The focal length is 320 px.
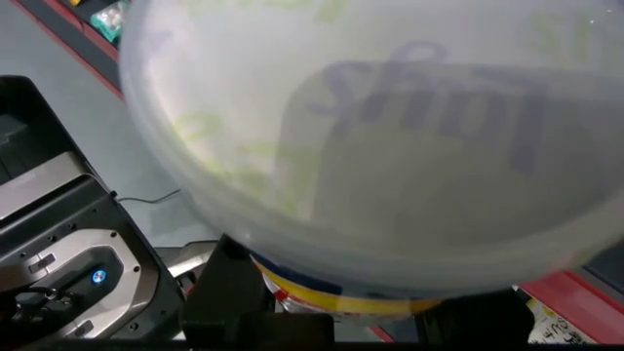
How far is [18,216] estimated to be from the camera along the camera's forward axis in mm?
424

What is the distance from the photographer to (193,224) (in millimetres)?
1254

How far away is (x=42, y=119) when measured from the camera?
485 millimetres

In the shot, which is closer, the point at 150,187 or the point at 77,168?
the point at 77,168

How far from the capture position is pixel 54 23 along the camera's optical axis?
1.561 metres

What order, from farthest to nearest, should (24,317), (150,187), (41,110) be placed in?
1. (150,187)
2. (41,110)
3. (24,317)

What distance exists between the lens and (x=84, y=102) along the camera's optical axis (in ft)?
4.890

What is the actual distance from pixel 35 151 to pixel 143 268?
0.811ft

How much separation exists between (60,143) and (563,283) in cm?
62.2

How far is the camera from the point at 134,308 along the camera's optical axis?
1.266ft

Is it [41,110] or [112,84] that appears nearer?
[41,110]

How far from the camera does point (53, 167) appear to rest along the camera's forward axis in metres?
0.450

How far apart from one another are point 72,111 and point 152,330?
150.9cm

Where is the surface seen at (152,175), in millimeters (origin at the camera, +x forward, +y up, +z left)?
(1337, 4, 667)

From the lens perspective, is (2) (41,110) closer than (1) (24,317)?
No

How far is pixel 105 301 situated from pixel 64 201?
16.0cm

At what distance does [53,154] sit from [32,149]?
0.095 feet

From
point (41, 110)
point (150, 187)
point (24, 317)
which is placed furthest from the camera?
point (150, 187)

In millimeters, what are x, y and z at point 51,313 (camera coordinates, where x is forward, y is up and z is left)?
(386, -164, 315)

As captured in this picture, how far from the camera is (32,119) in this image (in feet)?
1.580

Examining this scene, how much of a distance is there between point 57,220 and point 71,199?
0.033m

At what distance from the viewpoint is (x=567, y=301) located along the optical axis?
24.7cm

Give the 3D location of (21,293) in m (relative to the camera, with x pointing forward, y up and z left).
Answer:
(0.388, -0.141, 0.351)
